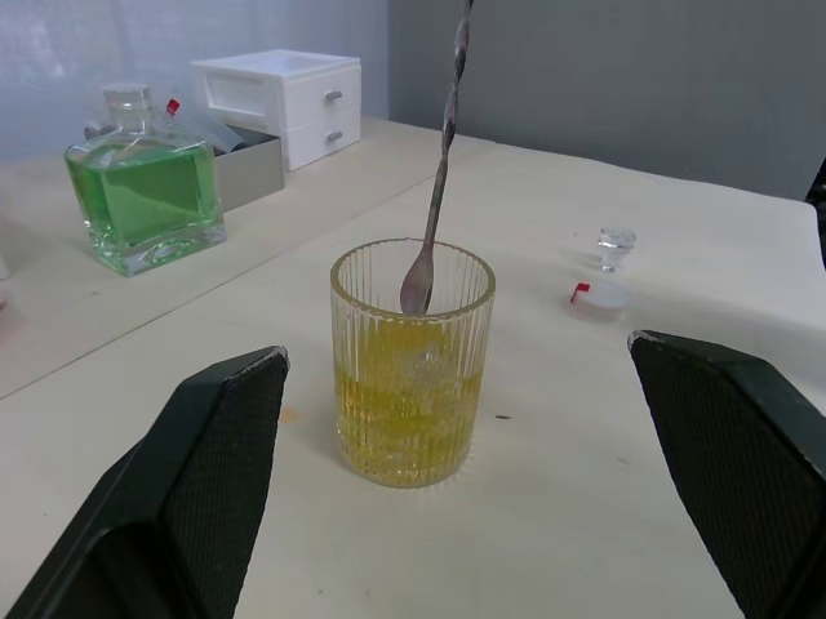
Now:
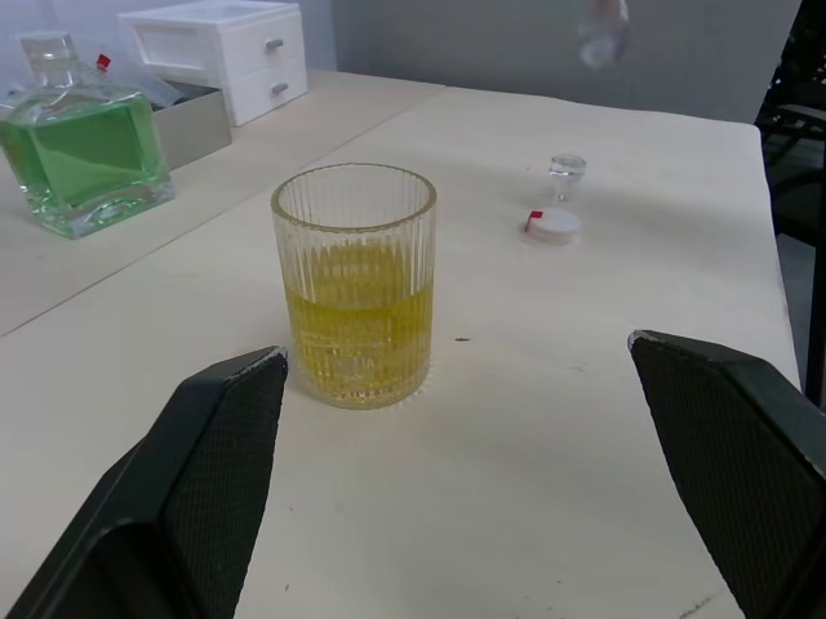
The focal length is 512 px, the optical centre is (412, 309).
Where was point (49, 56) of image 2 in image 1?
[127, 105]
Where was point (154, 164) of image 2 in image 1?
[210, 207]
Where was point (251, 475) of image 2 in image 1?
on the gripper
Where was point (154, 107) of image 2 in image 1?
[216, 152]
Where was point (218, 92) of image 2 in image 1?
[277, 139]
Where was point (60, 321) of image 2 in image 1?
[107, 362]
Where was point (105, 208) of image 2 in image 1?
[160, 247]
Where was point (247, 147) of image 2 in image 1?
[298, 193]
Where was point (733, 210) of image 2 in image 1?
[788, 297]
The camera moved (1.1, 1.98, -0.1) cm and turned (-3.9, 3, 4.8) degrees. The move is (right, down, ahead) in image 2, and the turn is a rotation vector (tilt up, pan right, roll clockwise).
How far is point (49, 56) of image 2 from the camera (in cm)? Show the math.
Same point in image 1: (127, 105)
Lens distortion: small
With the camera's turn undone = (127, 105) rotated by (3.9, -3, -4.8) degrees = (63, 84)
Shift in y = 84 - 56 = 28 px
Pixels from centre = 84 - 309 = -225 px
Depth = (focal length * move down - pixels from centre * move ahead) / shift = (512 * 1.98 - (-225) * (-0.1)) / 28 = (1013.76 - 22.5) / 28 = 991.26 / 28 = 35.4 cm
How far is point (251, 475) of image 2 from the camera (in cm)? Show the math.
Same point in image 1: it moves with the camera, so can't triangulate
Estimated depth ~ 7.9 cm
